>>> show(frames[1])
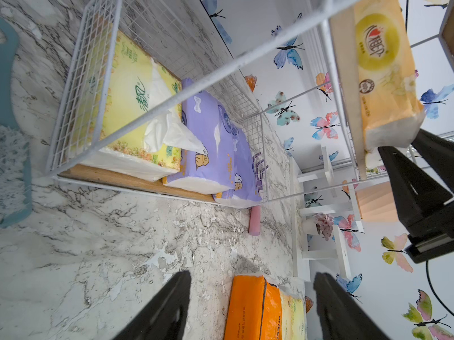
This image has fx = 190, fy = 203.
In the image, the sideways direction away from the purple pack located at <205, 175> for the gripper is right.
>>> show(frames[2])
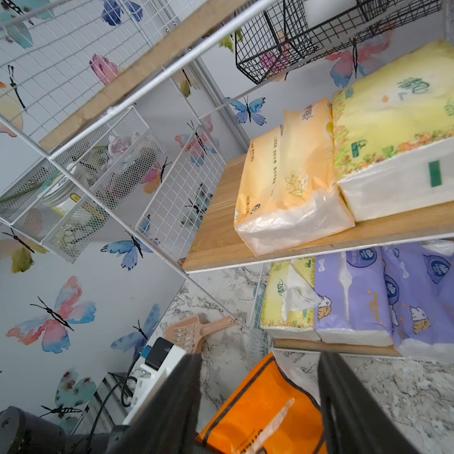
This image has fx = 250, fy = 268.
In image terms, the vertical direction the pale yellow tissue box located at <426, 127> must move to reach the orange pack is down.
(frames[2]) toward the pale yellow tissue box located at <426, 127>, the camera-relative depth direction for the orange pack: closer
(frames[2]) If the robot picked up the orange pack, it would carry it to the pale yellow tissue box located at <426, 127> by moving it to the right in the frame.
